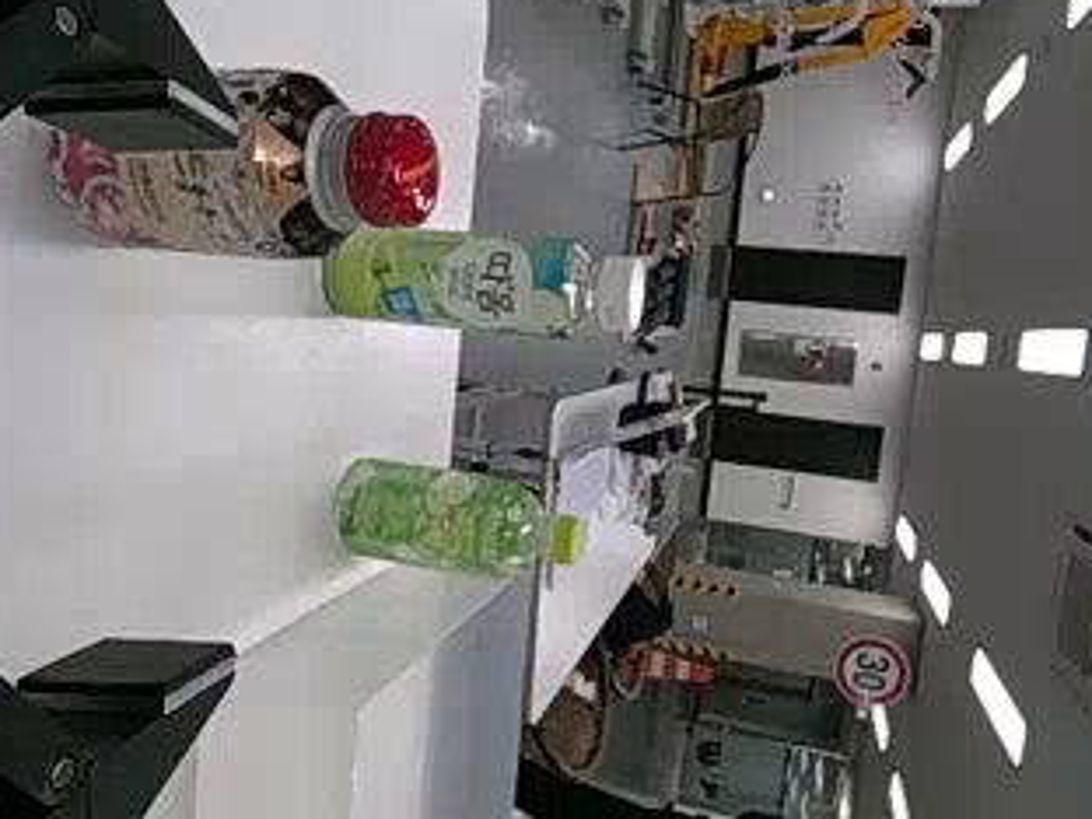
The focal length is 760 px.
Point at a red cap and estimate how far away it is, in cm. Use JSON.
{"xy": [393, 148], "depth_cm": 24.5}
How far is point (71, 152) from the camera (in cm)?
25.7
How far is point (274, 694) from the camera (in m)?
0.368
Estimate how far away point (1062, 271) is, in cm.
482.2
